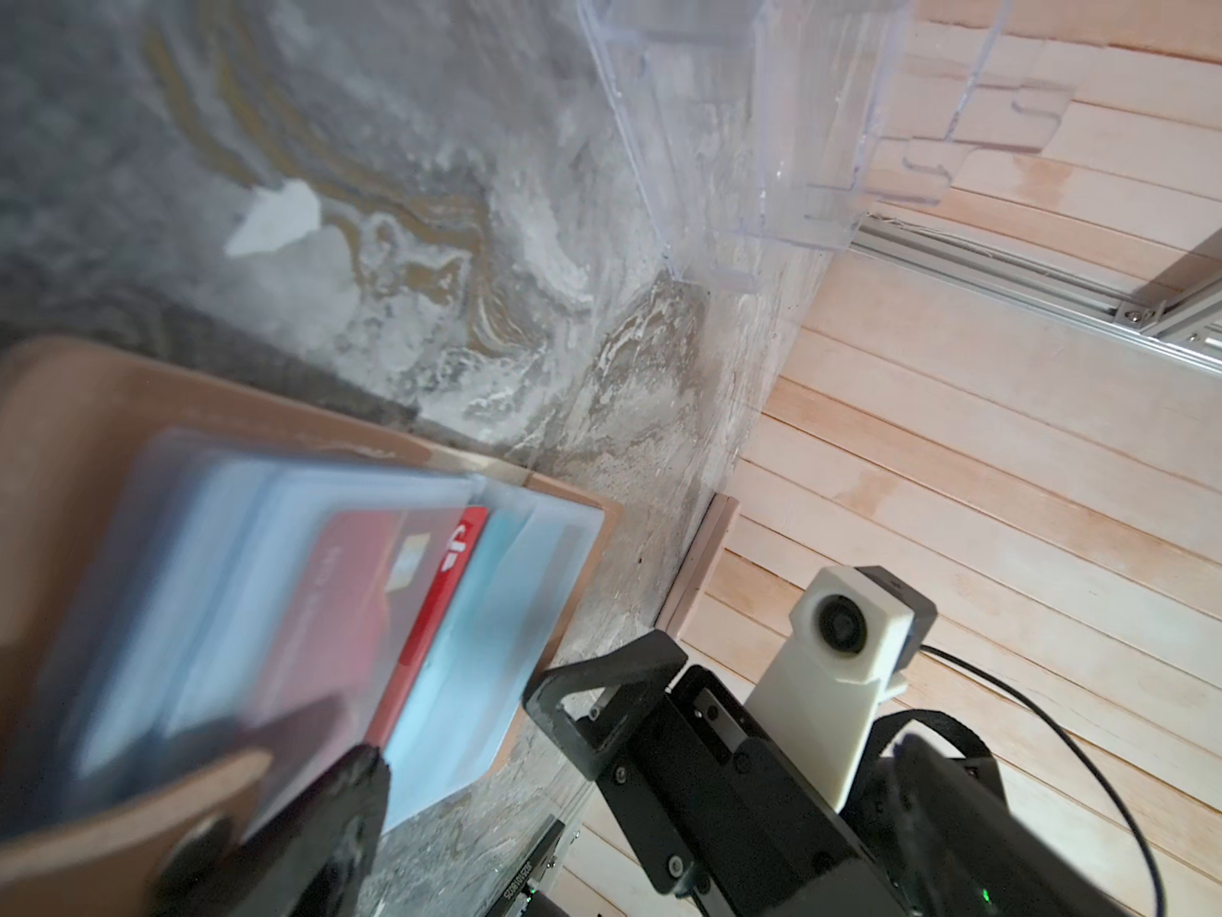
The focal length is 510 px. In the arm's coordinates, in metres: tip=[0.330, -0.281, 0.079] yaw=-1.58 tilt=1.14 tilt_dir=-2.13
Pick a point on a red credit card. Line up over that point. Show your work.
Red credit card: pixel (473, 520)
Going straight down, the gripper lands at: (405, 627)
Offset right in the picture: about 0.025 m
Offset up in the picture: about 0.004 m
Picture right, in the arm's axes = (cos(yaw), sin(yaw)) = (cos(-1.58), sin(-1.58)) = (-0.009, -1.000)
Picture up, in the arm's axes = (-sin(yaw), cos(yaw)) = (1.000, -0.009)
Move = offset right * picture right + offset up * picture up = 0.025 * (-0.009, -1.000) + 0.004 * (1.000, -0.009) = (0.004, -0.025) m
Goal = tip + move = (0.330, -0.281) + (0.004, -0.025) = (0.334, -0.306) m
Length of the move = sqrt(0.004^2 + (-0.025)^2) = 0.025 m
Lined up before moving (within 0.02 m)? 0.025 >= 0.02, so no
